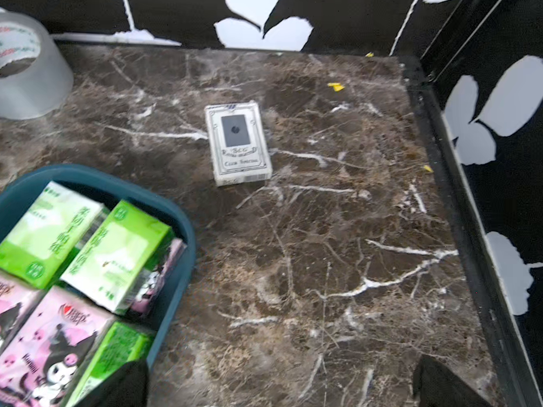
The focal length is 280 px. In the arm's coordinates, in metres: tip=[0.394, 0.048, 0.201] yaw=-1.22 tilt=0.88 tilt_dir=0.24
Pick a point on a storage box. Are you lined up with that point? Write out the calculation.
Storage box: at (77, 171)
Where the gripper would land if it went straight down: (252, 352)
Error right in the picture ≈ -0.161 m
Error up in the picture ≈ 0.131 m
Picture right, in the arm's axes = (cos(yaw), sin(yaw)) = (cos(-1.22), sin(-1.22)) = (0.344, -0.939)
Picture up, in the arm's axes = (-sin(yaw), cos(yaw)) = (0.939, 0.344)
Move = error right × picture right + error up × picture up = -0.161 × (0.344, -0.939) + 0.131 × (0.939, 0.344) = (0.068, 0.196) m
New position = tip + move = (0.394, 0.048) + (0.068, 0.196) = (0.462, 0.244) m
Length of the move = √(0.068² + 0.196²) = 0.207 m
Lined up (within 0.02 m)? 0.207 ≥ 0.02, so no
